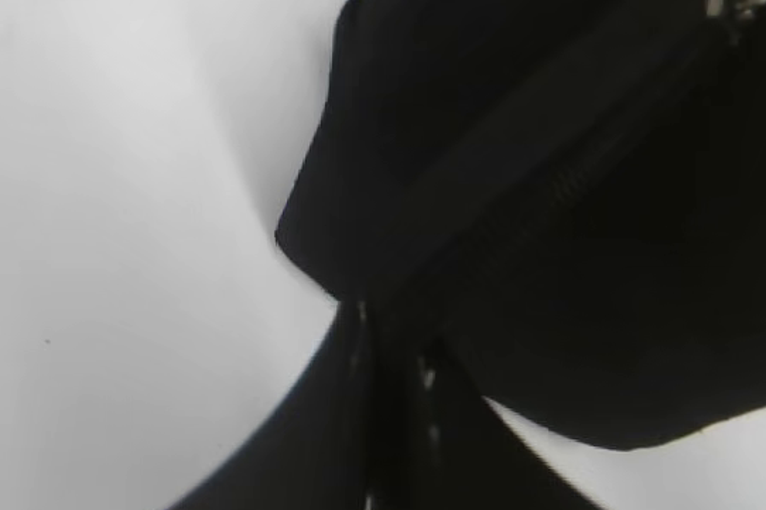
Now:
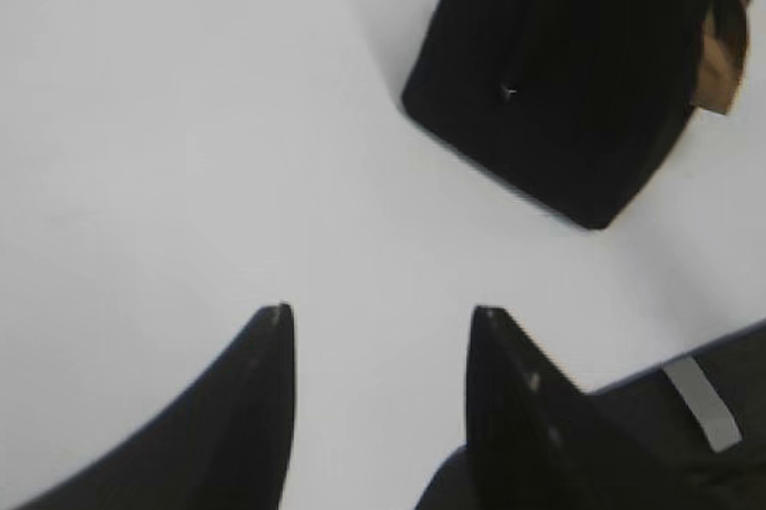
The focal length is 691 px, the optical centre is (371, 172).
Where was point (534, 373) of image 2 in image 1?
on the gripper
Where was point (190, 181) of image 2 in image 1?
out of view
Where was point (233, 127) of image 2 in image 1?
out of view
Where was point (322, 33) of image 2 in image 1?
[6, 109]
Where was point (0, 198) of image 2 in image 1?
out of view
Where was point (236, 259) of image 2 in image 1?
out of view
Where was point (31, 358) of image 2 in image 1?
out of view
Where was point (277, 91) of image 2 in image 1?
out of view
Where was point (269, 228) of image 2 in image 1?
out of view
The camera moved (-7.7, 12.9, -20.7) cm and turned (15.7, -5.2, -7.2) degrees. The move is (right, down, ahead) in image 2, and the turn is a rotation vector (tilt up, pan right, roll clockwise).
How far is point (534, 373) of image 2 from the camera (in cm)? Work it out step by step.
Same point in image 1: it moves with the camera, so can't triangulate
Depth ≈ 9.3 cm
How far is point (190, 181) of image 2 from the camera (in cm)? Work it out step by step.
Same point in image 1: out of view, so can't triangulate
Depth ≈ 39.0 cm
